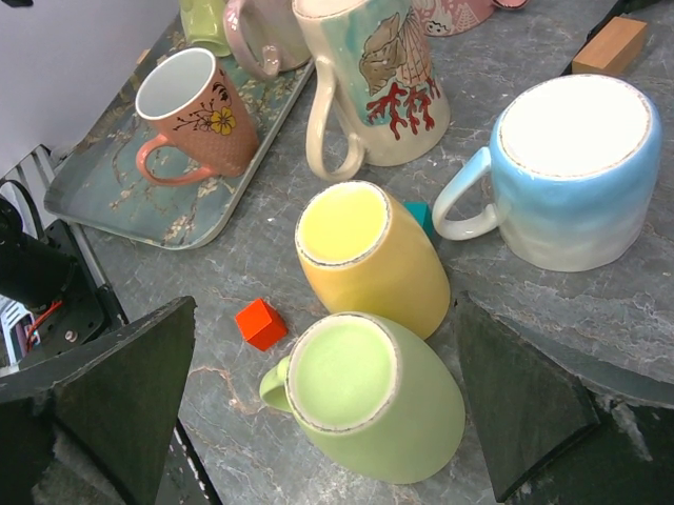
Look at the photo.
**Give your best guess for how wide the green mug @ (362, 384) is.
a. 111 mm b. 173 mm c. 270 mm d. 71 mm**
d.

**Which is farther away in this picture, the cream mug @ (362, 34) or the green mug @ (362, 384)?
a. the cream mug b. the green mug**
a.

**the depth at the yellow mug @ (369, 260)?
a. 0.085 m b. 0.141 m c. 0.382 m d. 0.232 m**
d.

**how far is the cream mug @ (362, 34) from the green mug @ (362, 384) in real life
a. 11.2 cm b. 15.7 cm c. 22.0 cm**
c.

